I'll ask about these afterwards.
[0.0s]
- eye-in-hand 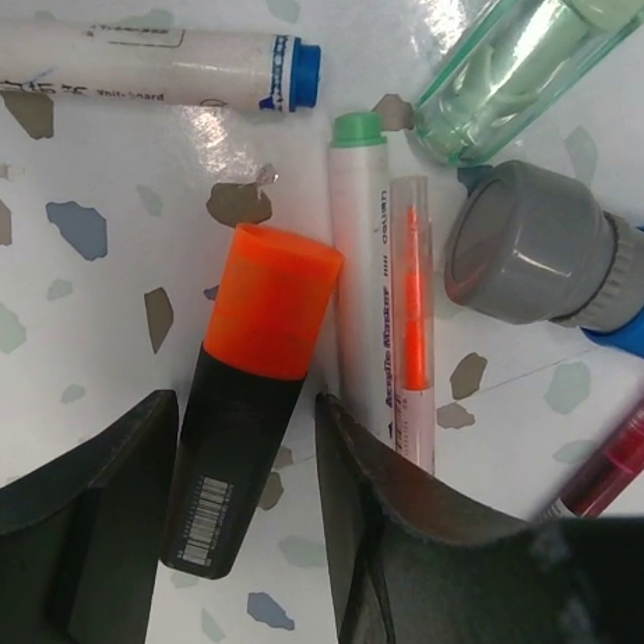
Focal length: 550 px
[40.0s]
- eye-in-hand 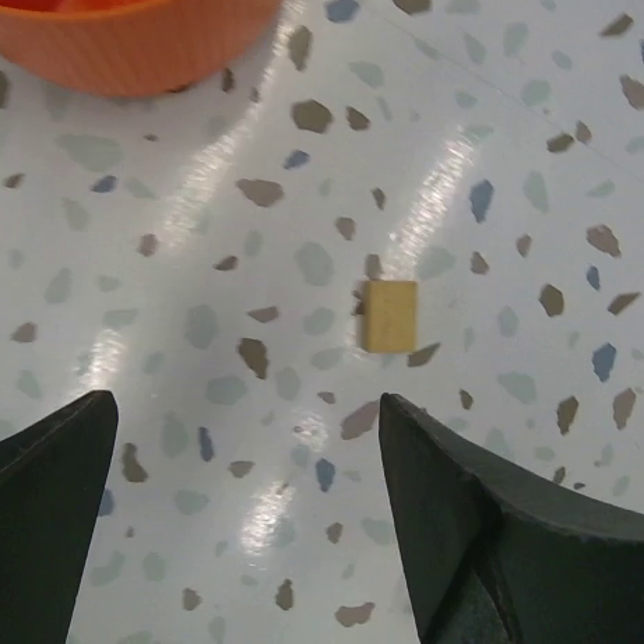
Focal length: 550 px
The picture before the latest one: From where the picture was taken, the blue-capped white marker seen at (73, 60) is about 4.5 in away.
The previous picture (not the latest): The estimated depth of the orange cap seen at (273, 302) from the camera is 5.0 in.
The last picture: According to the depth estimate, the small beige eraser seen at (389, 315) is 9.6 in from the camera.
